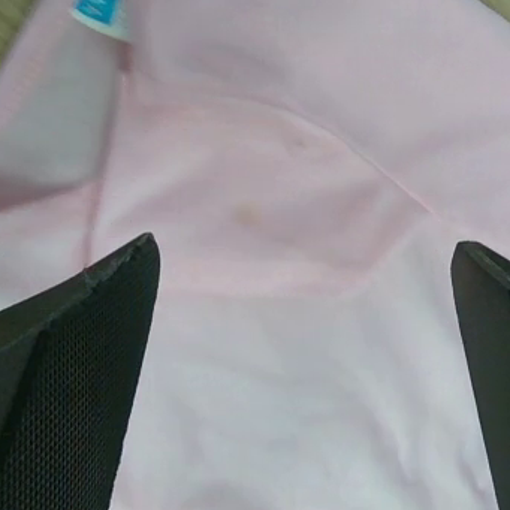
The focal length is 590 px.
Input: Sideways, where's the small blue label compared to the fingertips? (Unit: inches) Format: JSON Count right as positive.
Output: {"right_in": -3.3}
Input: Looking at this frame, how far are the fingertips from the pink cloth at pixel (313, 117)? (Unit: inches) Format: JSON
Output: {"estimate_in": 5.5}
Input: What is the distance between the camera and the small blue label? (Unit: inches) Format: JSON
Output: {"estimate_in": 8.9}
